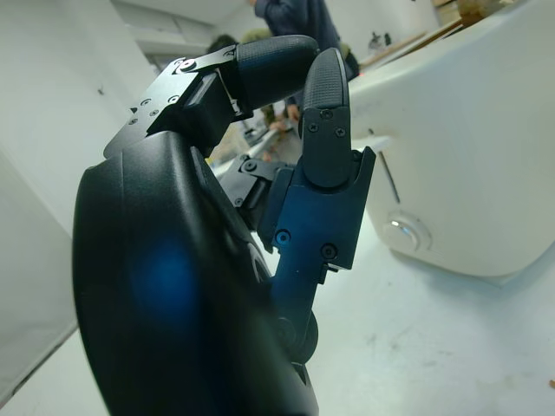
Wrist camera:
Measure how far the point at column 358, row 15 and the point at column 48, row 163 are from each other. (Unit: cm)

341.0 centimetres.

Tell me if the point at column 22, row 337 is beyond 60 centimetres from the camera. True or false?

True.

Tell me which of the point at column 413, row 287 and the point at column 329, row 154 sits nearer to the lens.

The point at column 329, row 154.

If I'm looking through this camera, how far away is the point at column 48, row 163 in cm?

155.5 centimetres.

